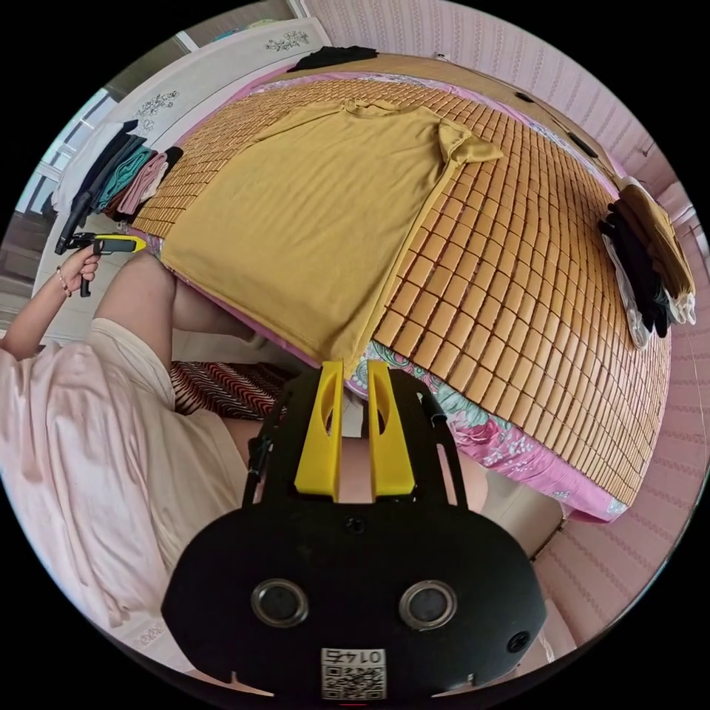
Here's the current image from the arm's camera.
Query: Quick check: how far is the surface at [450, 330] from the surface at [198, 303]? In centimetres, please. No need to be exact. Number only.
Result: 56
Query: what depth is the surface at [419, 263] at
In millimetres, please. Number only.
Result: 214
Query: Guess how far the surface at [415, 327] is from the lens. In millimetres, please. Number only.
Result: 212
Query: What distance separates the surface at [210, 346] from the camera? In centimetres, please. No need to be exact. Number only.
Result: 82
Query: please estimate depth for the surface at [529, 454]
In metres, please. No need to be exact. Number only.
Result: 0.19
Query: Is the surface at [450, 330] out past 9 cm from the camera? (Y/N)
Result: Y
